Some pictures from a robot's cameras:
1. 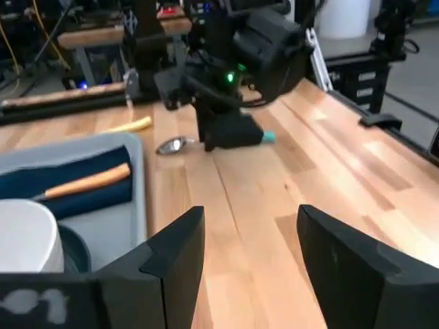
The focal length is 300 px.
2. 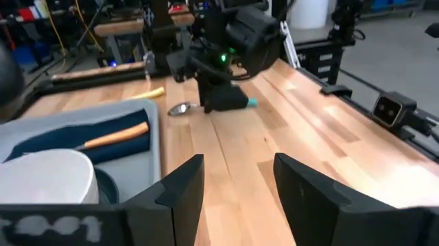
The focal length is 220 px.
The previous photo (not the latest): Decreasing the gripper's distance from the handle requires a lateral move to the left.
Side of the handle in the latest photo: left.
